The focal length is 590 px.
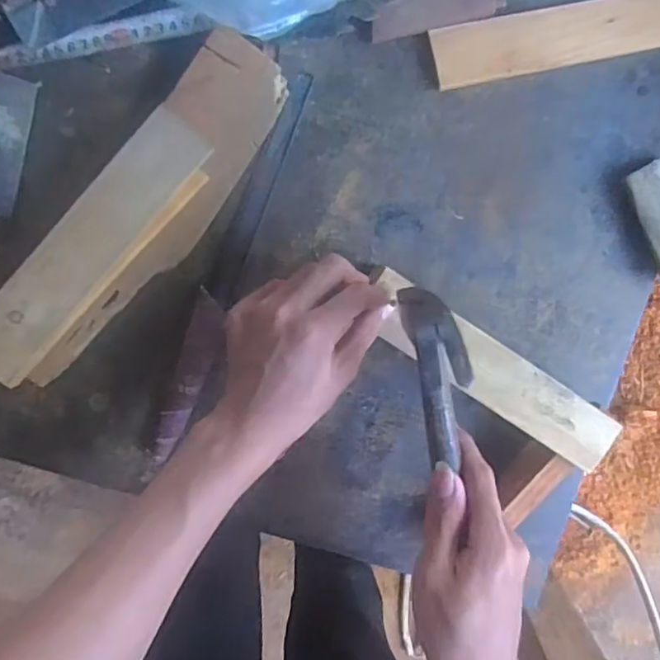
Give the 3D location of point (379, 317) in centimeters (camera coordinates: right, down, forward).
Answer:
(3.7, -1.0, 42.8)

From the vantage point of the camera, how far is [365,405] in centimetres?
51.3

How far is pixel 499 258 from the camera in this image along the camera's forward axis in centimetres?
49.6

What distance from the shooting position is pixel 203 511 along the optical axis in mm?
388

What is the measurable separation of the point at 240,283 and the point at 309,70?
0.183 meters

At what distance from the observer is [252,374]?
0.402 metres

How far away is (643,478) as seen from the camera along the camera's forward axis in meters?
1.269

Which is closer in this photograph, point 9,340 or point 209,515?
point 209,515

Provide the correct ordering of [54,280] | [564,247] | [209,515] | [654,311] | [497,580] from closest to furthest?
1. [497,580]
2. [209,515]
3. [54,280]
4. [564,247]
5. [654,311]

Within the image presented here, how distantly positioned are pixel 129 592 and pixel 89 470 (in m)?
0.176

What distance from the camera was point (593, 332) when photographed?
19.79 inches

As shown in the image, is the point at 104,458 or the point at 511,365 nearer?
the point at 511,365

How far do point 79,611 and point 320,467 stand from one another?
0.213 m

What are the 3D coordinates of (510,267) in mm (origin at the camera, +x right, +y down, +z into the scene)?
(157, -54, 498)

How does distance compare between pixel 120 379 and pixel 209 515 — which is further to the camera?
pixel 120 379

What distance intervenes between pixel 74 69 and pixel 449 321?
1.199 ft

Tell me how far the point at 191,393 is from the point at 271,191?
0.180 meters

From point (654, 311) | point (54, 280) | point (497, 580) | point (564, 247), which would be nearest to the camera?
point (497, 580)

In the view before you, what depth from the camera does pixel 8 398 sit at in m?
0.505

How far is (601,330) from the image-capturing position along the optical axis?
50.2cm

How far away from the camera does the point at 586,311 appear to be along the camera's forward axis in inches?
19.75

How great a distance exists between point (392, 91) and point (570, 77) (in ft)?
0.499

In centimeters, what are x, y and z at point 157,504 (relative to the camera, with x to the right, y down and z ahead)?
(-10.7, 10.9, 38.8)
